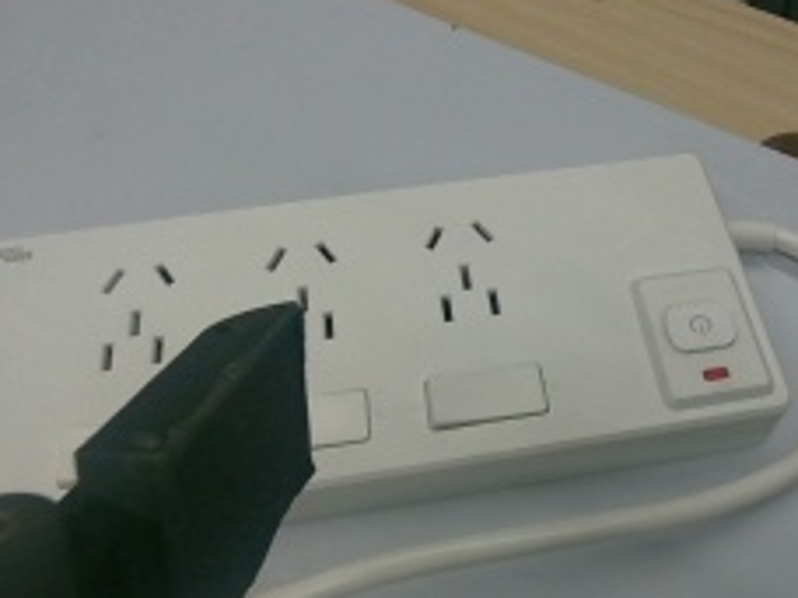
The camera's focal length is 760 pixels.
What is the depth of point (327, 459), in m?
0.18
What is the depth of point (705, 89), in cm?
31.8
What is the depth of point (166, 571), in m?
0.07
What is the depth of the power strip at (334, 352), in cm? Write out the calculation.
Physical size ≈ 8.7 cm
Edges: (316, 204), (355, 509)
Apparent size = √((355 − 316)² + (509 − 204)²) = 307 px
Distance = focal length × physical size / apparent size = 760 × 8.7 / 307 = 21.5 cm
